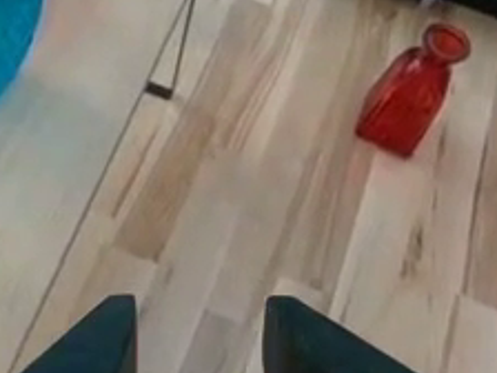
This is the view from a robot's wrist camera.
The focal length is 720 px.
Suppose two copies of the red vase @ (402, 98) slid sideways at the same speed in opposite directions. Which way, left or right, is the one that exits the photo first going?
right
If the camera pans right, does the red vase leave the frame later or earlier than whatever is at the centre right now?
later
